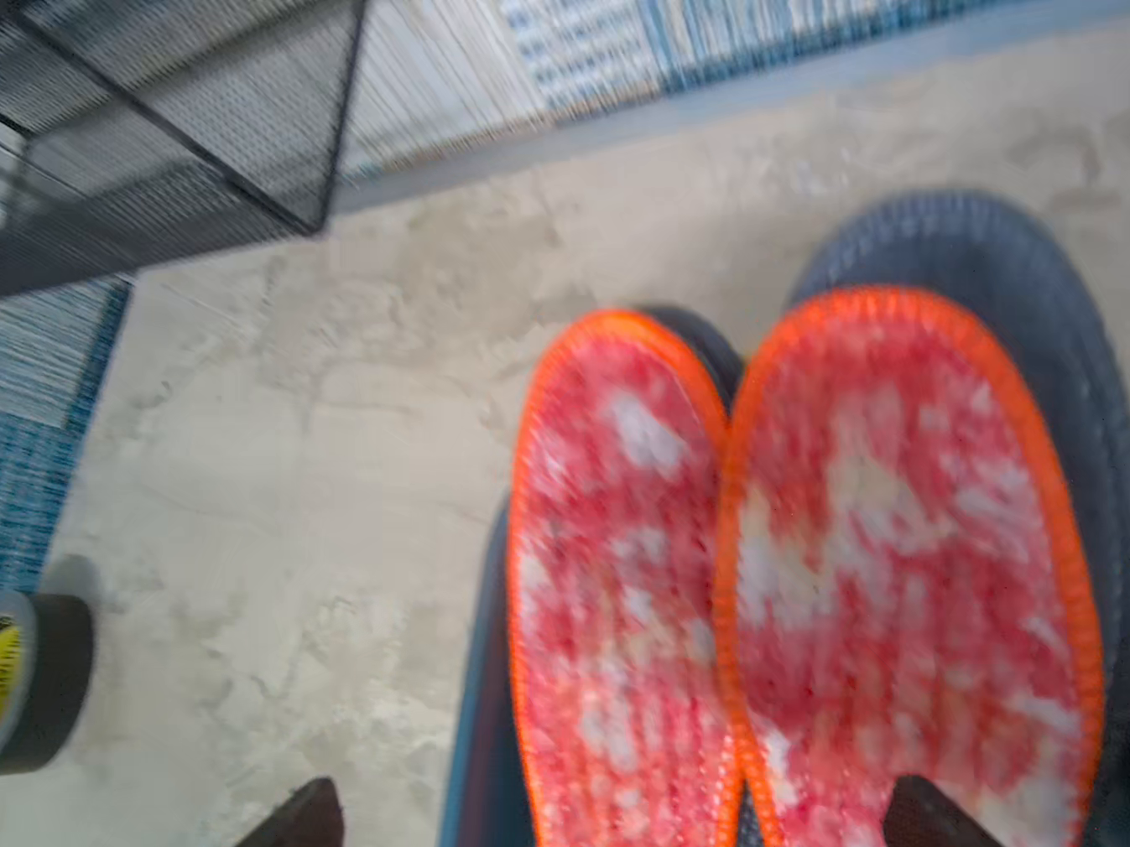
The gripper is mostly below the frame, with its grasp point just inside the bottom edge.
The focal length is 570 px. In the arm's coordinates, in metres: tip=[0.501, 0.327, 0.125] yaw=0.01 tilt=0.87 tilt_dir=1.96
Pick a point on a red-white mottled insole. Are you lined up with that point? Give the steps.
Red-white mottled insole: pixel (906, 626)
Spot straight below the gripper: (711, 779)
Gap right in the picture: about 0.049 m
Gap up in the picture: about 0.033 m
Picture right, in the arm's axes = (cos(yaw), sin(yaw)) = (cos(0.01), sin(0.01)) = (1.000, 0.010)
Picture up, in the arm's axes = (-sin(yaw), cos(yaw)) = (-0.010, 1.000)
Move = gap right * picture right + gap up * picture up = 0.049 * (1.000, 0.010) + 0.033 * (-0.010, 1.000) = (0.049, 0.033) m
Target = tip + move = (0.501, 0.327) + (0.049, 0.033) = (0.550, 0.360) m
Distance to move = sqrt(0.049^2 + 0.033^2) = 0.059 m
Lined up (within 0.02 m)? 0.059 >= 0.02, so no
